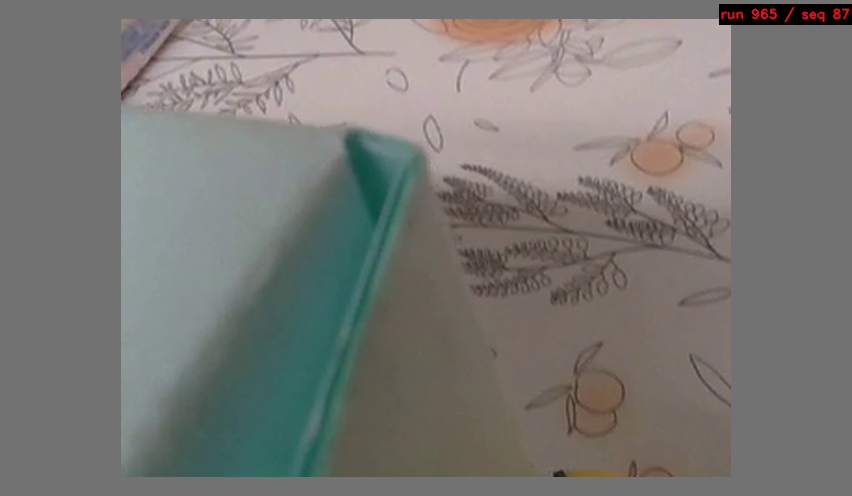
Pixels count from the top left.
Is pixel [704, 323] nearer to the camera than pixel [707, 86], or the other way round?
pixel [704, 323]
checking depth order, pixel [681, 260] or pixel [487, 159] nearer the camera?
pixel [681, 260]
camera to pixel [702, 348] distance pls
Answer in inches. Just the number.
5.4
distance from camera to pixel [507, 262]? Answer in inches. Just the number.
6.2
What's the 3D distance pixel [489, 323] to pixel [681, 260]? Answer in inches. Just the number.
1.7
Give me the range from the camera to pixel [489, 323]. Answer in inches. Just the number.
5.9
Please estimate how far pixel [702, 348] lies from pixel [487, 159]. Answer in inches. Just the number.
2.7
